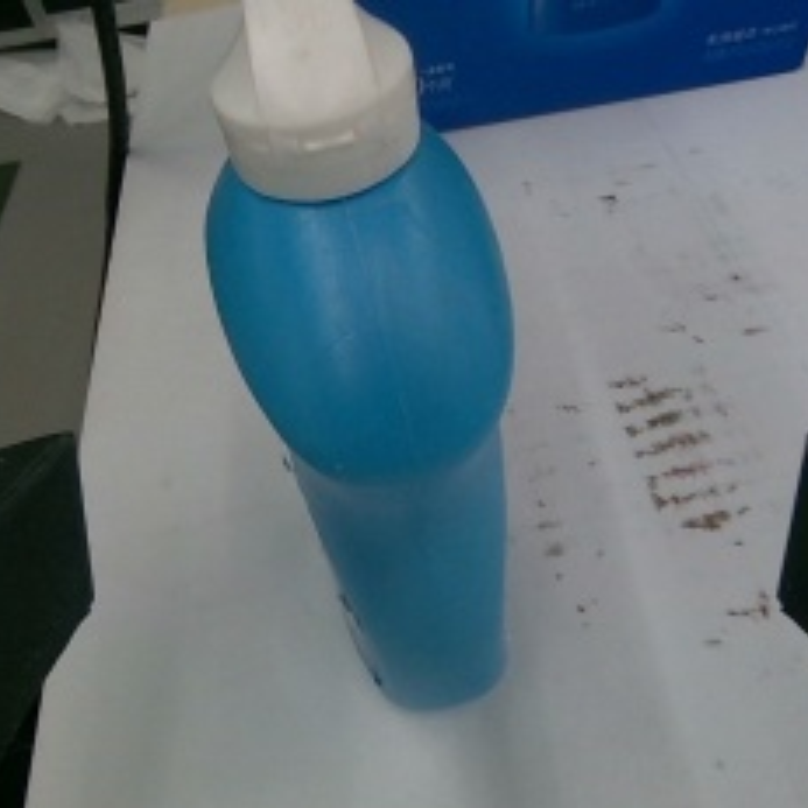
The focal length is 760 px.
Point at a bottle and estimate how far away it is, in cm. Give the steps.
Location: (379, 383)
Endpoints: (249, 387), (508, 300)
Size in the image = √((508 - 249)² + (387 - 300)²) = 273 px
Actual size ≈ 4.7 cm
Distance = focal length · actual size / size in the image = 760 · 4.7 / 273 = 13.1 cm
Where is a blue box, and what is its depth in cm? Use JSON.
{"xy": [603, 54], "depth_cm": 39.6}
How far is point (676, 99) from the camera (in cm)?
41.3
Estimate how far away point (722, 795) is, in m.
0.213
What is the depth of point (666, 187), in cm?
37.1
